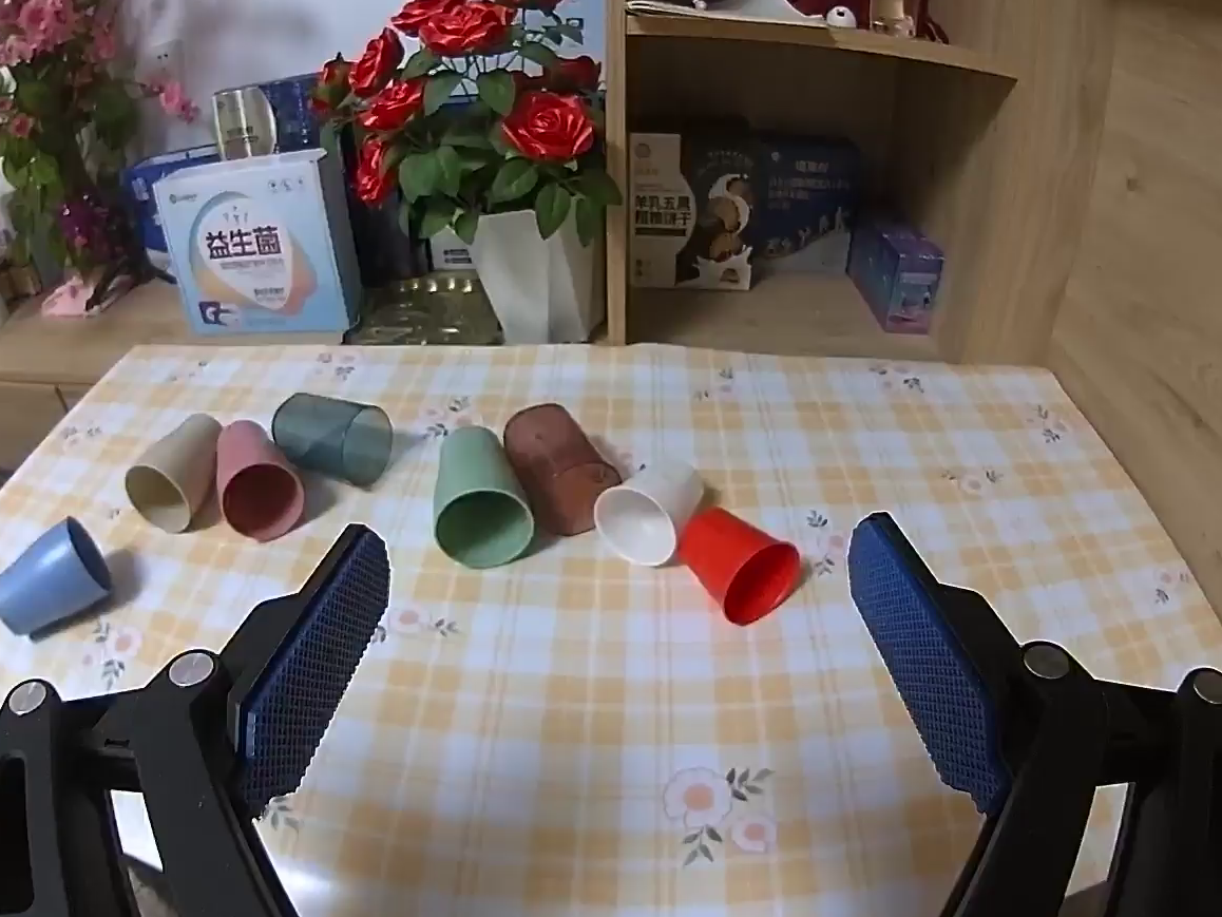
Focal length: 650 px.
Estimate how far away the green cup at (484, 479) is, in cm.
51.1
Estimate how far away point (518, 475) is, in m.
0.502
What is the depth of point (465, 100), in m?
0.566
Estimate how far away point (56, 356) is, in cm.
79.9
